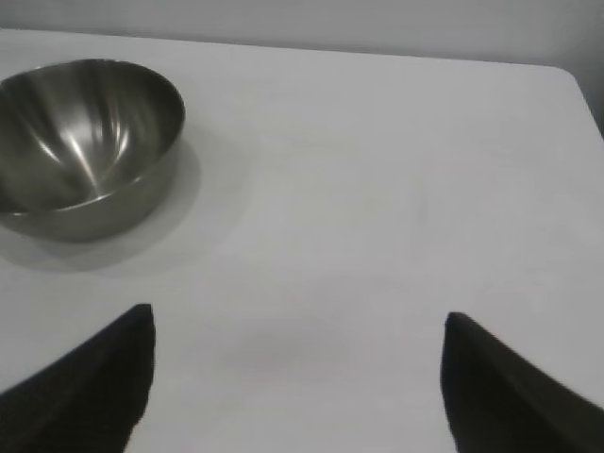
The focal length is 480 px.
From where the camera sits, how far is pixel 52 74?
0.436 m

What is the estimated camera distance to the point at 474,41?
590 millimetres

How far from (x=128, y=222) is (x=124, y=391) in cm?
31.2

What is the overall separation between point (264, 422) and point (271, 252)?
136 millimetres

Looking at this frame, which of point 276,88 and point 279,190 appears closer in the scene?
point 279,190

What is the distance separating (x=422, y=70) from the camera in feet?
1.896

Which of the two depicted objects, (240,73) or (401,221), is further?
(240,73)

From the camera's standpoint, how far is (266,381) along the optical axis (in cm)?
33.2

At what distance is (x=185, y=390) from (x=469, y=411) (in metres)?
0.261

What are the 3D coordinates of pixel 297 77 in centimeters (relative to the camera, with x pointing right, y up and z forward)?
(-0.9, 16.2, 56.7)

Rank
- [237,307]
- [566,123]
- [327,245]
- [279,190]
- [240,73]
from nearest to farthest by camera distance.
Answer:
[237,307]
[327,245]
[279,190]
[566,123]
[240,73]

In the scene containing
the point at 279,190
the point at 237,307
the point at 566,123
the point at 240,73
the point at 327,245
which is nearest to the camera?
the point at 237,307

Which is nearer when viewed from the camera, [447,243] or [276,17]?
[447,243]

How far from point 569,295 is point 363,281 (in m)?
0.159

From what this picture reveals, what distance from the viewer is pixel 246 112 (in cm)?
52.4

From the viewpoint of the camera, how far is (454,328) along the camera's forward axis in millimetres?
116

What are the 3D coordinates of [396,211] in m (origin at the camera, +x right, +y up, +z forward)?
(0.082, 0.004, 0.434)

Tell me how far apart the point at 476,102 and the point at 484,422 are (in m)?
0.494

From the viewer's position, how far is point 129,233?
1.356ft

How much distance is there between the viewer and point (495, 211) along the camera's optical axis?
434 mm

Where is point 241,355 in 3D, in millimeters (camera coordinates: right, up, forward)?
(-45, -99, 344)

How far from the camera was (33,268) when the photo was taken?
0.390 meters

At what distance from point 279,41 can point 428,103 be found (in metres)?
0.211
